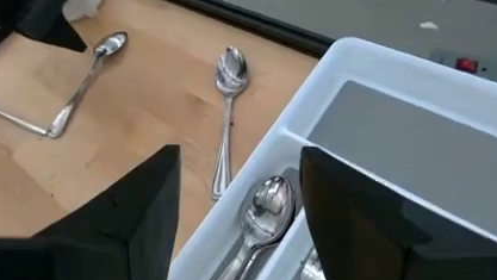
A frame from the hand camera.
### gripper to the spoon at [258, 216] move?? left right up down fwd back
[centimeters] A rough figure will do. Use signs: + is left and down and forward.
(-3, 16, 17)

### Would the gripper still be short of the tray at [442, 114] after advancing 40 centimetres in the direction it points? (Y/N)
N

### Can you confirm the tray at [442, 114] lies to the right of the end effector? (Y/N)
Y

